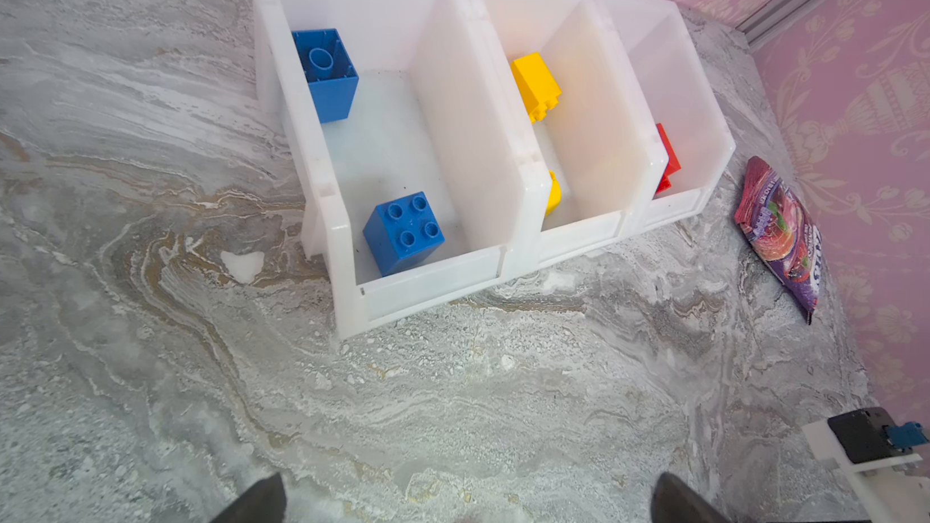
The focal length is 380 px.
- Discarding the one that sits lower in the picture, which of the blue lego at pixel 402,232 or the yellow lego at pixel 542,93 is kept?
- the yellow lego
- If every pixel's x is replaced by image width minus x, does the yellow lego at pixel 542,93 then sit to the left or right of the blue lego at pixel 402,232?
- left
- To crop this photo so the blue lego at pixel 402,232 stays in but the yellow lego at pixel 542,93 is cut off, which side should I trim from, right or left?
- right
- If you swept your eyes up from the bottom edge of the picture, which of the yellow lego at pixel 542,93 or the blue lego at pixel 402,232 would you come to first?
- the blue lego
